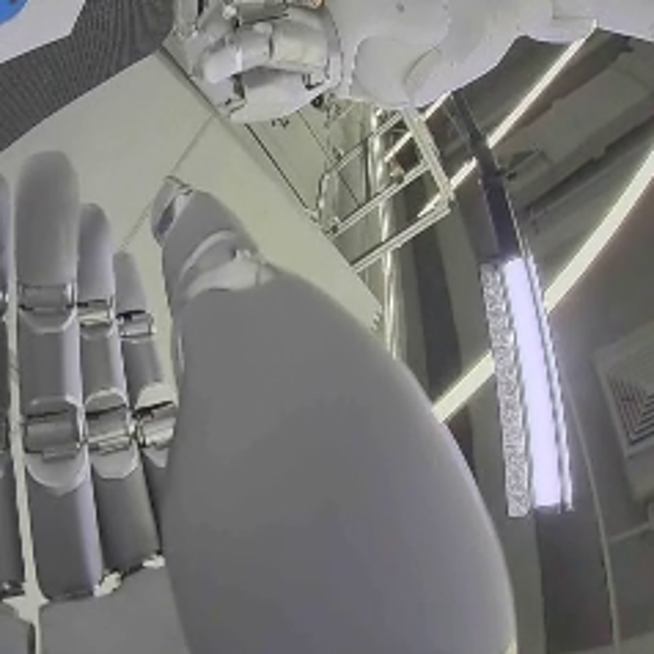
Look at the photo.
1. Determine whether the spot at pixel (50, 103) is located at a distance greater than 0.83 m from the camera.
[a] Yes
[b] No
b
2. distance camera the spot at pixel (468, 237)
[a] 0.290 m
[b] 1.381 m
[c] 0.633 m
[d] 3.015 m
d
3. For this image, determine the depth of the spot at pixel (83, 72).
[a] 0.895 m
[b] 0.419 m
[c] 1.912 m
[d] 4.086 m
b
